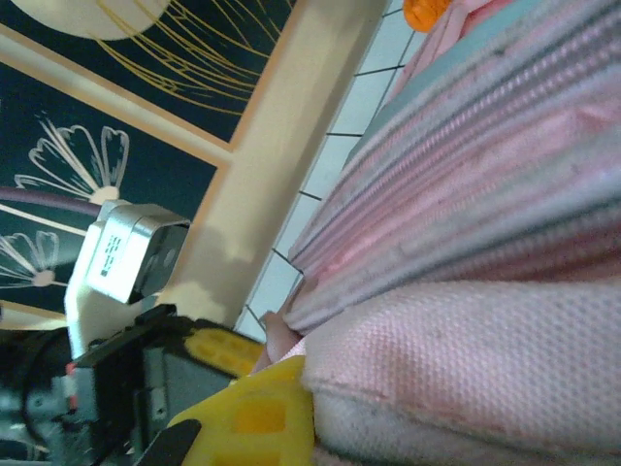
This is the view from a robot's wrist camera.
line length the surface at (43,53) to the surface at (131,146) (centimetres) = 15
est. distance the surface at (293,34) to the surface at (502,386) (centimetres) = 67
viewer distance to the surface at (293,34) (centimetres) = 63
the surface at (229,186) depth (from camera) (centimetres) = 64
